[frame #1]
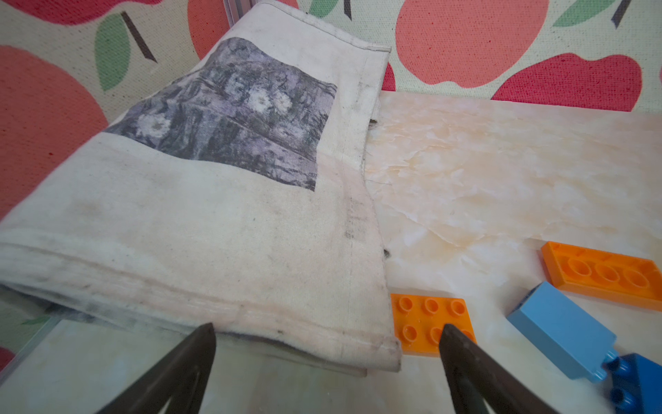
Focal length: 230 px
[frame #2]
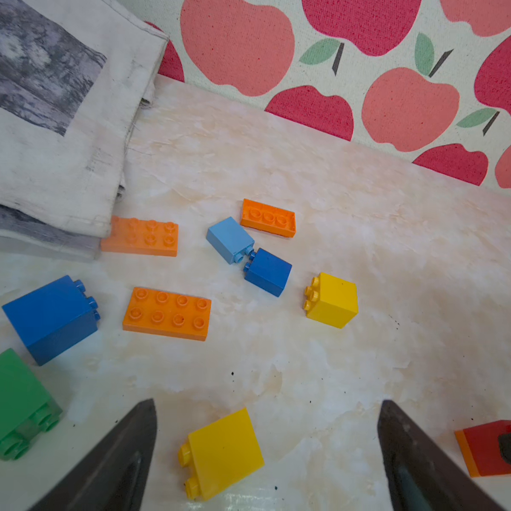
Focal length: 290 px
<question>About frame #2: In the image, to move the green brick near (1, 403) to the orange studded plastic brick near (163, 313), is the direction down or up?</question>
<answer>up</answer>
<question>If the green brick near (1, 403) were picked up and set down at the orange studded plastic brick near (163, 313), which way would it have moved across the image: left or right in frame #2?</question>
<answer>right</answer>
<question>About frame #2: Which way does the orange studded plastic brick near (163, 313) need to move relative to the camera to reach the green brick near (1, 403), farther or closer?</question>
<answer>closer</answer>
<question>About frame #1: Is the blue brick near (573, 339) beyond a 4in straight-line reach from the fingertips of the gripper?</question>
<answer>yes</answer>
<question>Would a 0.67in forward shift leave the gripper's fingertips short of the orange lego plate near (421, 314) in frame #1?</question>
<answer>yes</answer>
